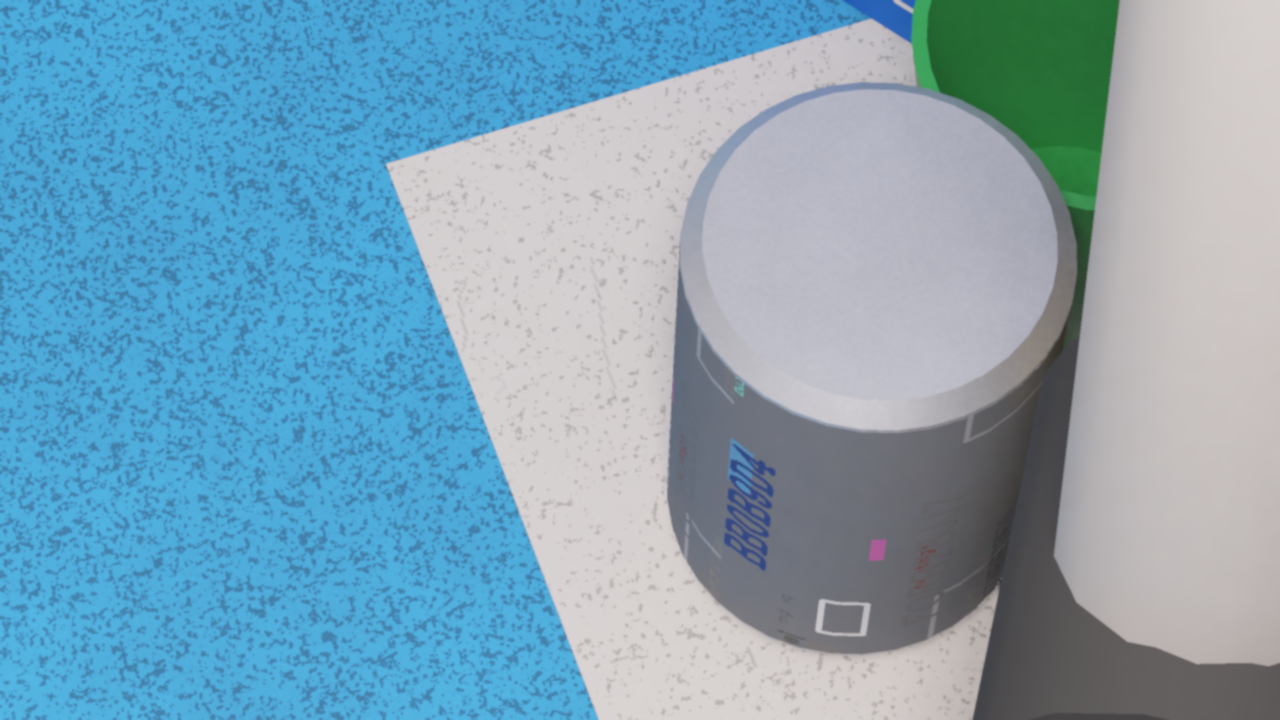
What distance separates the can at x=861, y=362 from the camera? 81.7 cm
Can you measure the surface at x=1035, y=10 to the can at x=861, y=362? 13.4 cm
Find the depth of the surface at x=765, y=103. 97.0 cm
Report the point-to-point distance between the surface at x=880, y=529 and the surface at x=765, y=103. 14.8 cm
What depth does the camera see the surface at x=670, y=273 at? 95.1 cm
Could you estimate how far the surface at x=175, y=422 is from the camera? 93.3 cm
